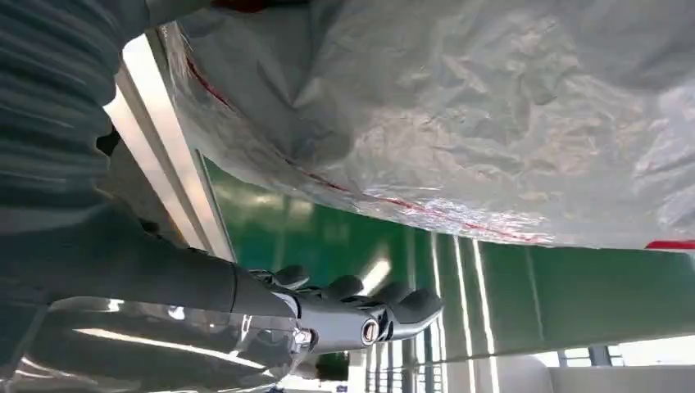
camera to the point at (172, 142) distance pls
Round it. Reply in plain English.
The camera is separated from the point at (172, 142) by 0.20 m.
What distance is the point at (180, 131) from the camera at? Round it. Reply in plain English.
The point at (180, 131) is at a depth of 0.19 m.
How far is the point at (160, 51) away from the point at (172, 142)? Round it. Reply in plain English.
The segment joining the point at (160, 51) and the point at (172, 142) has a length of 0.06 m.
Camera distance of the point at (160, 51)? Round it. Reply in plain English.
The distance from the camera to the point at (160, 51) is 0.15 m.
